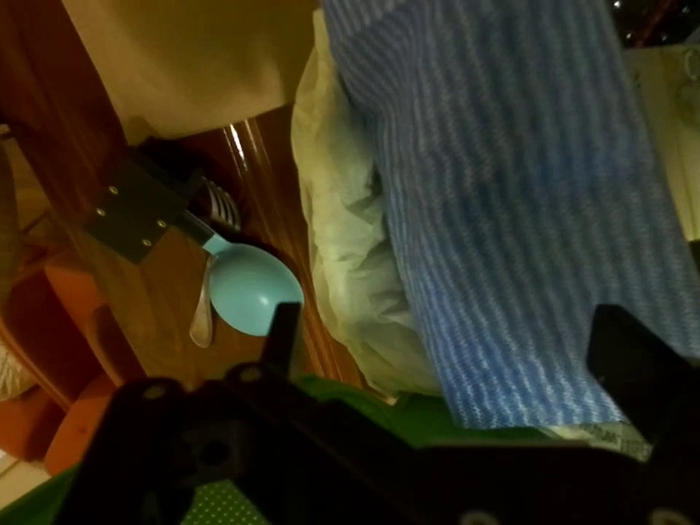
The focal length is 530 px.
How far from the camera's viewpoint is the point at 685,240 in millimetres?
168

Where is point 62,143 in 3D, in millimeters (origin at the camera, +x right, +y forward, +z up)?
(-228, 420, 94)

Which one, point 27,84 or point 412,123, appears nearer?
point 412,123

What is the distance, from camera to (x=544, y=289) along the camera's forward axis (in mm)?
183

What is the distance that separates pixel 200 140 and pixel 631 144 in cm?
25.7

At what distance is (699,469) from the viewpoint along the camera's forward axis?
8.2 cm

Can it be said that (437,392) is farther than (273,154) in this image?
No

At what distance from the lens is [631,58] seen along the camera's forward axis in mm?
211

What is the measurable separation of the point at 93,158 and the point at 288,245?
17.6 centimetres

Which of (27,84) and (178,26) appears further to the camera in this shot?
(27,84)

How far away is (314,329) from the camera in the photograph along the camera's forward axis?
39.4cm

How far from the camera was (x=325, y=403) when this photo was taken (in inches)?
3.85

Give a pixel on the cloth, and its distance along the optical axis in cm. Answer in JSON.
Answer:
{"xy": [528, 204], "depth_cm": 17.3}

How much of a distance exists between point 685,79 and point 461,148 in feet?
0.381

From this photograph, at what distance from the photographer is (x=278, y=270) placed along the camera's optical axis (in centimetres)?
35.8

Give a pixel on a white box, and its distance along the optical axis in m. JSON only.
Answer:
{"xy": [688, 138], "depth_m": 0.218}

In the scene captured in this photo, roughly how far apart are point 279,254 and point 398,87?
0.197 meters

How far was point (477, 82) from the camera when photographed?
0.162 m

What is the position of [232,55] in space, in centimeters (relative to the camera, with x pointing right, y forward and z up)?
(-6.7, 30.2, 11.7)
